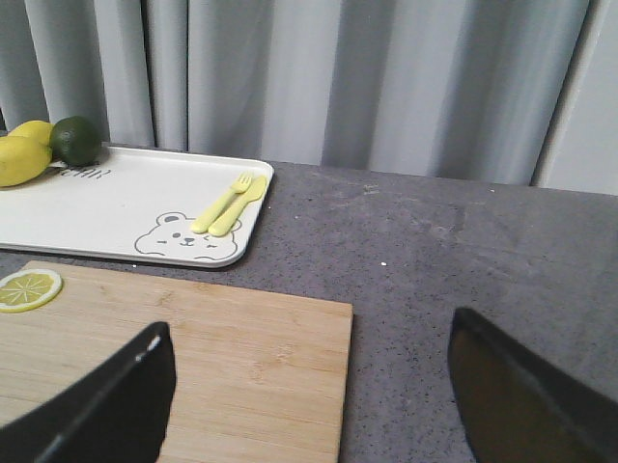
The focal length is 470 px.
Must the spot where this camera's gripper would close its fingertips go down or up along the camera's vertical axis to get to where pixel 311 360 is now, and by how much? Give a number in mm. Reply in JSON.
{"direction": "down", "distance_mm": 82}

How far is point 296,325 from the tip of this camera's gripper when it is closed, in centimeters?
31.0

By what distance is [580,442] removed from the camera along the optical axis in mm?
64

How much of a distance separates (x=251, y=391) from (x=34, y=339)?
0.614 feet

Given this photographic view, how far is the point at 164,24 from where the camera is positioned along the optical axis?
68.1 centimetres

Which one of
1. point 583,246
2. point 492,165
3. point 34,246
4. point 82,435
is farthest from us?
point 492,165

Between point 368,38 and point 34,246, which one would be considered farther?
point 368,38

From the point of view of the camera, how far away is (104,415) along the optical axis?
0.264 feet

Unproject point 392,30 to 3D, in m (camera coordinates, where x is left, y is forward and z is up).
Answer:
(-0.120, 0.666, 0.265)

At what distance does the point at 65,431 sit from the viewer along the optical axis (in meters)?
0.071

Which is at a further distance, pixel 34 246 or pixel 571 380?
pixel 34 246

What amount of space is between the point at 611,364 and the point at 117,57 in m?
0.721

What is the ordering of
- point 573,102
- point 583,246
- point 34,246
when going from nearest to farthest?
point 34,246 → point 583,246 → point 573,102

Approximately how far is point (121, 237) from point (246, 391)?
27.1 centimetres

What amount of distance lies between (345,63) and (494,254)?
339mm

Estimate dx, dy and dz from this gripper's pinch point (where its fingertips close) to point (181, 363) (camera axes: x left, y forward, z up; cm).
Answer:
(10.2, 26.3, -8.1)

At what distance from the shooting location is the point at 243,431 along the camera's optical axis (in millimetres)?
330

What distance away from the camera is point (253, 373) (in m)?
0.373

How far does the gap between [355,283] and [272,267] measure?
92 mm

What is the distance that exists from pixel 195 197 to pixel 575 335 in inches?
18.31

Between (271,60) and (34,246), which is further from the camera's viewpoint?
(271,60)

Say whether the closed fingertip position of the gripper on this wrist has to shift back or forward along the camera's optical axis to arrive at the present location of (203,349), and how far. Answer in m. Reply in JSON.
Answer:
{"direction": "forward", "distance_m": 0.276}

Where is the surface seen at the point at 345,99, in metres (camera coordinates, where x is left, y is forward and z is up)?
(-0.059, 0.720, 0.183)

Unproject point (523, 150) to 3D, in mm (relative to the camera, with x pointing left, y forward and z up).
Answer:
(-324, 713, 104)

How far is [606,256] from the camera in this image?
0.575m

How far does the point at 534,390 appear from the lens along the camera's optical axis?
7.9 centimetres

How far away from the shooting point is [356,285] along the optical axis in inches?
19.69
